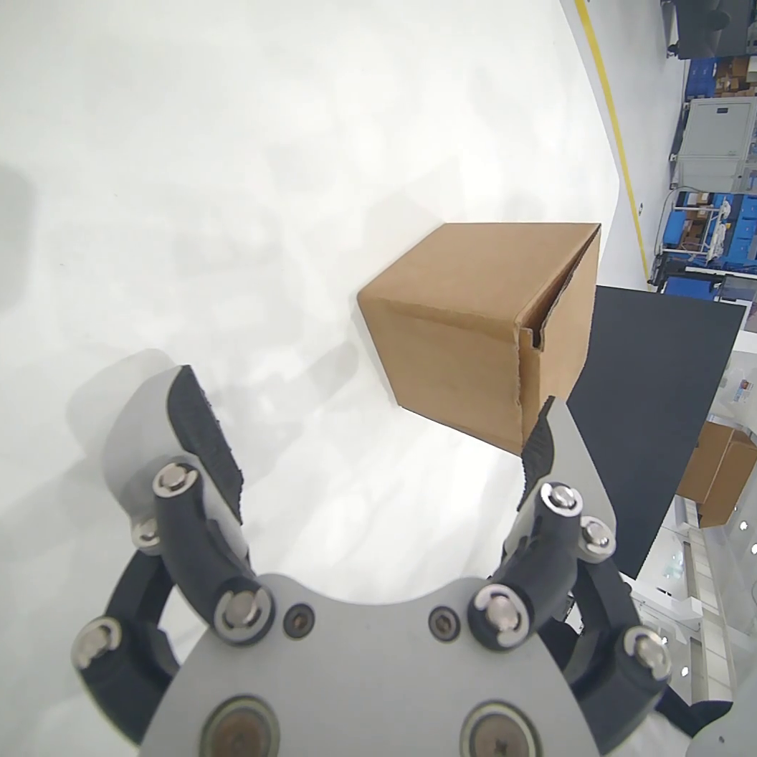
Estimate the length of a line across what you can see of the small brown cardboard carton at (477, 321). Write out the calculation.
Actual size ≈ 10.2 cm
Opposite edges: (475, 436), (479, 224)
Size in the image = √((479 - 475)² + (436 - 224)²) = 212 px
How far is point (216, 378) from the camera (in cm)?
12.5
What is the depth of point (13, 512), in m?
0.090
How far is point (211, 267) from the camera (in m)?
0.112
